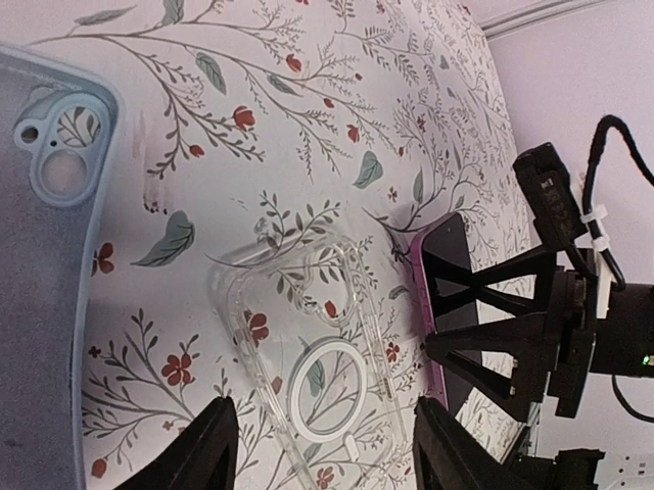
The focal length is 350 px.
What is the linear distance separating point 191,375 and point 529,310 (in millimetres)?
233

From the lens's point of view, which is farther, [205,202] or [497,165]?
[497,165]

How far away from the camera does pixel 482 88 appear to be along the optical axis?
0.435m

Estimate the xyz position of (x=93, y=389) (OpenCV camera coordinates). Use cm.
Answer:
(-7.8, 5.0, 9.2)

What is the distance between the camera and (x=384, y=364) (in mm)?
201

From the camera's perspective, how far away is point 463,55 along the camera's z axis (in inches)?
15.74

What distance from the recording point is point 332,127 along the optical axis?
0.190m

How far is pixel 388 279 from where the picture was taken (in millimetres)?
212

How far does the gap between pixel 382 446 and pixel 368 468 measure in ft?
0.057

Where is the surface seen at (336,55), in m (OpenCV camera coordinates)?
(0.008, -0.119, 0.202)

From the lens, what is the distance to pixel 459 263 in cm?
24.3

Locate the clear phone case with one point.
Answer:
(307, 347)

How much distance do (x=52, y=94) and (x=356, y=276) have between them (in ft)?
0.547

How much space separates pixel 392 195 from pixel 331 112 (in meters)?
0.069

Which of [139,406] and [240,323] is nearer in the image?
[139,406]

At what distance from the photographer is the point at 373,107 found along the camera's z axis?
0.223 meters

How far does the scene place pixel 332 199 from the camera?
18.4cm

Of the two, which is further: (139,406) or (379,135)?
(379,135)
